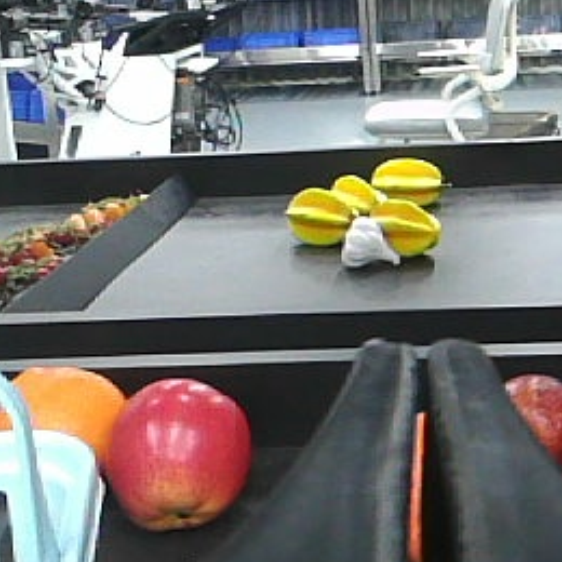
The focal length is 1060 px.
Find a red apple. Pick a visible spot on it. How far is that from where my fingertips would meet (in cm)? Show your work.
Where the fingertips would meet: pixel (436, 422), depth ≈ 12.0 cm
Red apple: pixel (180, 435), depth ≈ 69.7 cm
Forward = object depth - fingertip depth = 69.7 - 12.0 = 57.7 cm
Right of the fingertips ≈ -16.7 cm
Down from the fingertips ≈ 15.2 cm
Straight-line distance = sqrt(forward^2 + right^2 + down^2) = sqrt(57.7^2 + (-16.7)^2 + 15.2^2) = 62.0 cm
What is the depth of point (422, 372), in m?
0.107
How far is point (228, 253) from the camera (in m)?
1.359
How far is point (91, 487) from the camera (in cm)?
47.4
